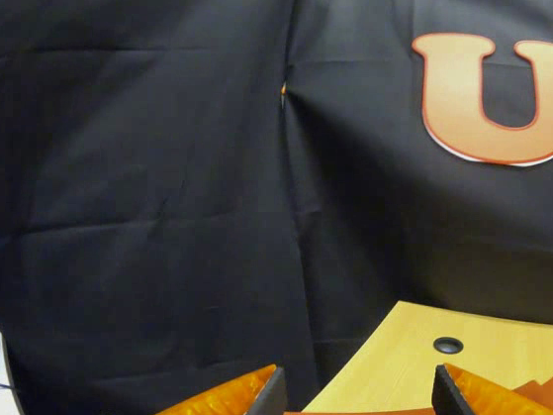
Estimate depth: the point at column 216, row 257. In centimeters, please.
About 65.7 centimeters from the camera.
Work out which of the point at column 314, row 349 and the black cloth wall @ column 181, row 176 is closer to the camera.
Looks like the black cloth wall @ column 181, row 176.
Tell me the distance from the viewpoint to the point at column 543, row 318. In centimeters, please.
That's 44.2 centimeters.
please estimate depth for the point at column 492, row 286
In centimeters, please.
Looks like 50.8 centimeters.
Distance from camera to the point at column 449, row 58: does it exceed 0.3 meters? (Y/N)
Y.
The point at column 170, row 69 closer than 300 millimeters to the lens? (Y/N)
N.
